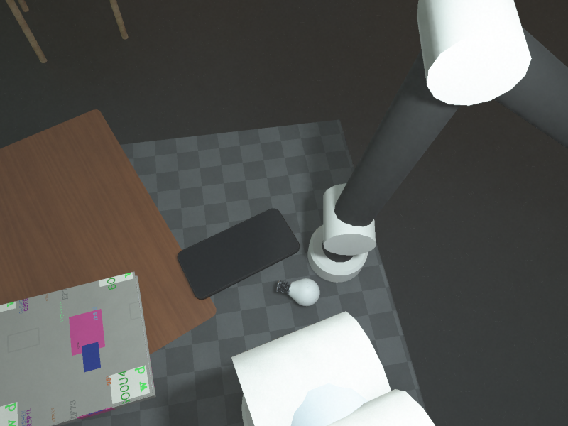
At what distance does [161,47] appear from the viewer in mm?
2122

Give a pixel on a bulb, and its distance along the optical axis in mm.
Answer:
[301,291], 569 mm

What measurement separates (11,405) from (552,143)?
211.6 cm

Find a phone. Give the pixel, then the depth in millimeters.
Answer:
(237,253), 617 millimeters

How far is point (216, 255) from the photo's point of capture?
0.614 m

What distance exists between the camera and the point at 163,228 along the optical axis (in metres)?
0.639

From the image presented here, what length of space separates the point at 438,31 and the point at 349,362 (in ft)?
0.778

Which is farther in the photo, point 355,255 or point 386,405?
point 355,255

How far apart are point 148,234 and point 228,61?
164.1 centimetres

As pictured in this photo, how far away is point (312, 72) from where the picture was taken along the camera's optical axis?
6.847 feet

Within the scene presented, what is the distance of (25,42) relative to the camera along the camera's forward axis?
2103 millimetres

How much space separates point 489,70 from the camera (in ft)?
0.910

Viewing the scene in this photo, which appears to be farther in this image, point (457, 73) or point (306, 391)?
point (306, 391)

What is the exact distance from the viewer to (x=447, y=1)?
0.912 feet

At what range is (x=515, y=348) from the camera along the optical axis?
152.2cm

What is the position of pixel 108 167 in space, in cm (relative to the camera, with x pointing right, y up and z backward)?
(-26.8, 7.0, -68.4)

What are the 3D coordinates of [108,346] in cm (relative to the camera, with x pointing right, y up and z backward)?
(-21.2, -16.2, -54.4)

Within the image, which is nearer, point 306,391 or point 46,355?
point 306,391

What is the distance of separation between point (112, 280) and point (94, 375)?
0.118 m
